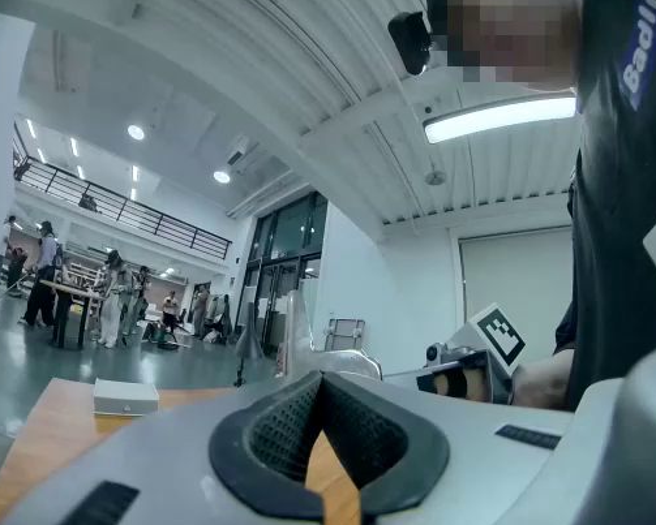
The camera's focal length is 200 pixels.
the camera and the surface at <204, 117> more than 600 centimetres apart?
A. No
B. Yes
A. No
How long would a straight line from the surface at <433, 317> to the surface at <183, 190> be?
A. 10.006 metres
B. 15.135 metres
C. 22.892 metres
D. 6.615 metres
D. 6.615 metres
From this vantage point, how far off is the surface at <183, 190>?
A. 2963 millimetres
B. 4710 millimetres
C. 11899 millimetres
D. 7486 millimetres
B. 4710 millimetres
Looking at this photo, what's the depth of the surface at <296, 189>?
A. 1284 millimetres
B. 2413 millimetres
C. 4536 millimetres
C. 4536 millimetres
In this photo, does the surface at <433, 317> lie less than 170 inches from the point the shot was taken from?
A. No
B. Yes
B. Yes
